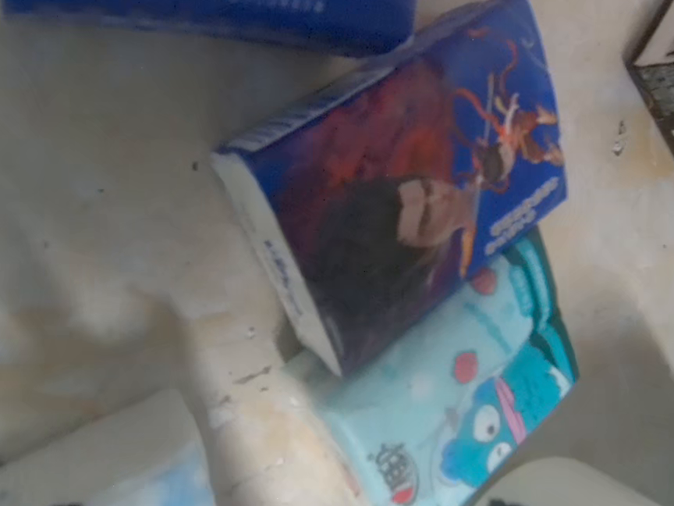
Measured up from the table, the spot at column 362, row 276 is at 31 millimetres.
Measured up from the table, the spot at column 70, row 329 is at 0 millimetres.
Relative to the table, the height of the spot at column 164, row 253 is 0 millimetres.
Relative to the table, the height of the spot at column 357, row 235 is 31 millimetres.
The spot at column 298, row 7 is 29 millimetres above the table.
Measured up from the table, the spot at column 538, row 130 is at 31 millimetres.
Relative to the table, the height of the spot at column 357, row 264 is 31 millimetres.
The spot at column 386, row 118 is 30 millimetres above the table.
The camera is 117 millimetres above the table.
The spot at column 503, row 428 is 31 millimetres above the table.
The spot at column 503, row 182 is 31 millimetres above the table.
